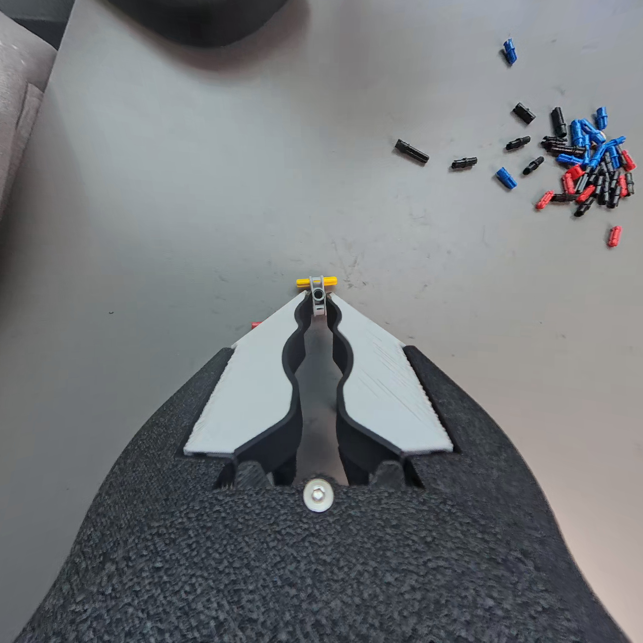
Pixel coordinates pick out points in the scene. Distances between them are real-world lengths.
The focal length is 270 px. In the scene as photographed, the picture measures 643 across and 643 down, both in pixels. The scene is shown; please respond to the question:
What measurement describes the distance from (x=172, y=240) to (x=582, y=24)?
1.190ft

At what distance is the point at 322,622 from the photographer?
38 mm

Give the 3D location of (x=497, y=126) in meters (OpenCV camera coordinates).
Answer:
(0.126, -0.141, 0.194)

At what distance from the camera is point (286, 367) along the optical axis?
0.286ft

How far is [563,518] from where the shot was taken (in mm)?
154

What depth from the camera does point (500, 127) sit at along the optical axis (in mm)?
194

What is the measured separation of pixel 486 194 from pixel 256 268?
16.2 cm

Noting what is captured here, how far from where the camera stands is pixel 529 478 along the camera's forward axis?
2.30 inches

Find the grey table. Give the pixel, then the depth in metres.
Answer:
(173, 208), 0.158 metres

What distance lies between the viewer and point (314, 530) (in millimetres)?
47

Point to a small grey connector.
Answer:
(317, 302)

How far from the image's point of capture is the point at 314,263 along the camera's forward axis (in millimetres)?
163

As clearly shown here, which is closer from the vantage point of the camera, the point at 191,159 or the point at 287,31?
the point at 191,159

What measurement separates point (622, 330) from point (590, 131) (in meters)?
0.144

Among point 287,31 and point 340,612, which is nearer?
point 340,612

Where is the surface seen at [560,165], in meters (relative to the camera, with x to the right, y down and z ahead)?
(0.172, -0.112, 0.194)

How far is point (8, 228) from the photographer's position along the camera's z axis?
0.146 meters

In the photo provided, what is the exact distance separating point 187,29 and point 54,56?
0.090m

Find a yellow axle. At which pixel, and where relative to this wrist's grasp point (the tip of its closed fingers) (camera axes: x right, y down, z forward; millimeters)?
(316, 281), offset (-3, -8, 0)
